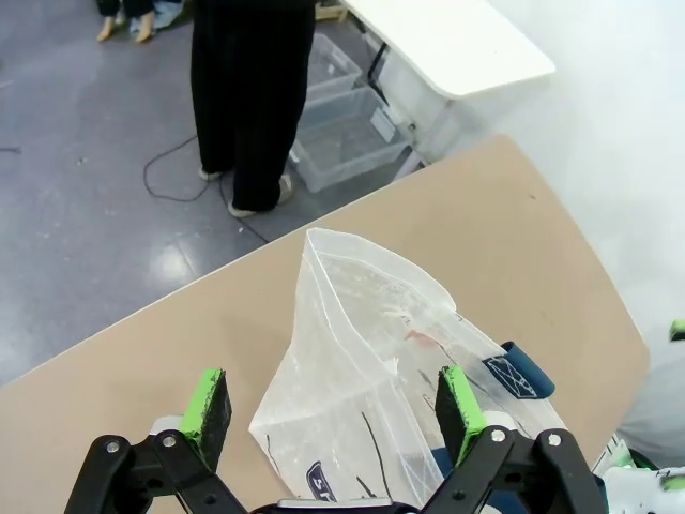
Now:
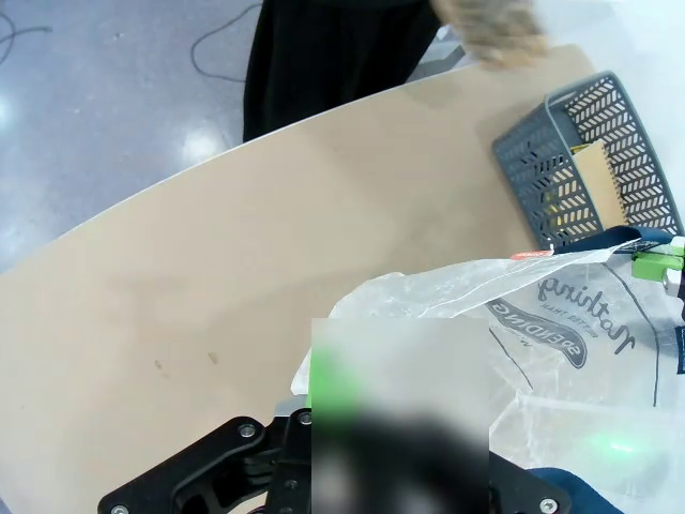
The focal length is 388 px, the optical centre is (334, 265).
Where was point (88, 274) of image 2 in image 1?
[47, 407]
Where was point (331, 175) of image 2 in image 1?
[250, 312]
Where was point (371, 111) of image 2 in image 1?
[285, 245]
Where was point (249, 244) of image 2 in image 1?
[181, 382]
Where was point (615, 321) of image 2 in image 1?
hidden
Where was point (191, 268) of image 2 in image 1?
[132, 404]
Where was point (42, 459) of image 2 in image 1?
out of view
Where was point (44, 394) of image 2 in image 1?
[20, 506]
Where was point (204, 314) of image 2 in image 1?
hidden
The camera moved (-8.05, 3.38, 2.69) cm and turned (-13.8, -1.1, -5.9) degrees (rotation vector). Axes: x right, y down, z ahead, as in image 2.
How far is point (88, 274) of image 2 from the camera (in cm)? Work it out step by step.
Match in image 1: (47, 407)
Lens distortion: too large to triangulate
Estimated depth ≈ 33.9 cm
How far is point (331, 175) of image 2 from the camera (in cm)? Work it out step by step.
Match in image 1: (250, 312)
Lens distortion: small
Corrected for the turn = (250, 312) rotated by (13.8, 1.1, 5.9) degrees = (258, 210)
Shift in x = 258 - 331 = -73 px
Pixels from centre = 258 - 334 = -76 px
Depth = (focal length * move right - pixels from centre * move ahead) / shift = (388 * (-8.05) - (-76) * 2.69) / (-73) = (-3123.4 - (-204.44)) / (-73) = -2918.96 / (-73) = 40.0 cm
